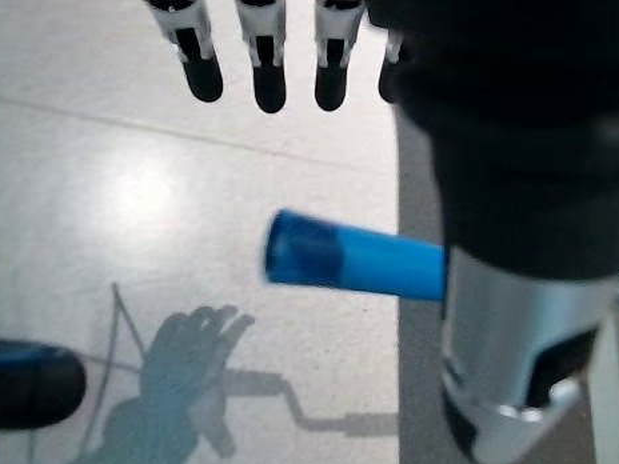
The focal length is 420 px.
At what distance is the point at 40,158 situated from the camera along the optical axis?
411mm

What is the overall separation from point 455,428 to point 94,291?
1.265ft

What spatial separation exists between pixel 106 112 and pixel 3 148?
0.323 feet

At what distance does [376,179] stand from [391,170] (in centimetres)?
2.8

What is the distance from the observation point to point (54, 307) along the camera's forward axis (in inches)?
15.01

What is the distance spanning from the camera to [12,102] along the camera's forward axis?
415 mm

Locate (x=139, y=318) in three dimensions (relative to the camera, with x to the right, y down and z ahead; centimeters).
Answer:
(-16.4, 8.3, 40.3)

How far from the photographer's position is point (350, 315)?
0.480 m

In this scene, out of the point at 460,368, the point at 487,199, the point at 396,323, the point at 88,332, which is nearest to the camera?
the point at 487,199

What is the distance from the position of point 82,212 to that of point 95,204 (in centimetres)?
1.4

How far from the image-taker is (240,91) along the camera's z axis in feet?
1.646

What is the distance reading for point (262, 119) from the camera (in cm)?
50.3

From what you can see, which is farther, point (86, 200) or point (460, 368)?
point (86, 200)

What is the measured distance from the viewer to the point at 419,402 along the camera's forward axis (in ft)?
1.578

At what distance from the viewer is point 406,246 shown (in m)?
0.138

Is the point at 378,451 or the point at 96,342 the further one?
the point at 378,451

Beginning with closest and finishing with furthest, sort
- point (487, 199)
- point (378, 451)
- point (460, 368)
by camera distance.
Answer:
point (487, 199) < point (460, 368) < point (378, 451)

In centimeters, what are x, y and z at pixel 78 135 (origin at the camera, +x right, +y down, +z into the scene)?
(-23.2, -9.7, 42.8)

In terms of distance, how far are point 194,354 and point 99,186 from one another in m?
0.192

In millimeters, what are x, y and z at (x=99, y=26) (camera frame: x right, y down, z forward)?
(-226, -222, 462)

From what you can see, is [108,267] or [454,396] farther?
[108,267]

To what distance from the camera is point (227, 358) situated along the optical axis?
0.420 metres

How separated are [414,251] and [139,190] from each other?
366 mm
